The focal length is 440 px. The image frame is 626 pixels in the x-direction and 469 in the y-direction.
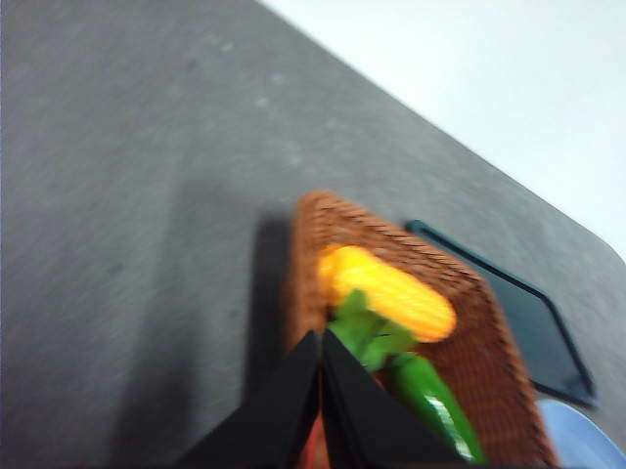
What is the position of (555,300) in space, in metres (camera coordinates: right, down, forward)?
(0.329, 0.095, 0.641)

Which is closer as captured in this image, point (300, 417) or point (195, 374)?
point (300, 417)

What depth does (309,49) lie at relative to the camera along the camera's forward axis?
67.3 centimetres

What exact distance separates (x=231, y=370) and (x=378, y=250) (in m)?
0.144

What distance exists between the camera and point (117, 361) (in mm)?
221

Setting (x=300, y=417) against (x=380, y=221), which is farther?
(x=380, y=221)

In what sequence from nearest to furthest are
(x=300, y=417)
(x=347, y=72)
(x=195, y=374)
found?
(x=300, y=417)
(x=195, y=374)
(x=347, y=72)

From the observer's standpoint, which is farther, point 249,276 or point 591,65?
point 591,65

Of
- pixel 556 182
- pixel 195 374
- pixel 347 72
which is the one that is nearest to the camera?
pixel 195 374

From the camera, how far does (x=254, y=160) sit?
40.2cm

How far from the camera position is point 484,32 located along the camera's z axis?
71.8 centimetres

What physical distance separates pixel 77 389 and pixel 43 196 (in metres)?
0.113

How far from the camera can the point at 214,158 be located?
369mm

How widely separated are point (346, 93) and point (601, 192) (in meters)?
0.682

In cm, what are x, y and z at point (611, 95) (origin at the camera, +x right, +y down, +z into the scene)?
(52.5, -25.5, 81.8)

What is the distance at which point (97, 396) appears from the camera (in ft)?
0.676

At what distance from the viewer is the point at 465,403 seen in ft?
1.080

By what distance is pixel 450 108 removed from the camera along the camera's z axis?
2.682 feet

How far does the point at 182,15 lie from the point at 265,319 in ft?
1.224

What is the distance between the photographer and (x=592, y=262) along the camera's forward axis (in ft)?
3.005

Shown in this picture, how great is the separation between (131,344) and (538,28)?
76.6cm

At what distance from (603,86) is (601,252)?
409mm

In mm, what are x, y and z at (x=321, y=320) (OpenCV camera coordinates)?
(-2, 45, 230)
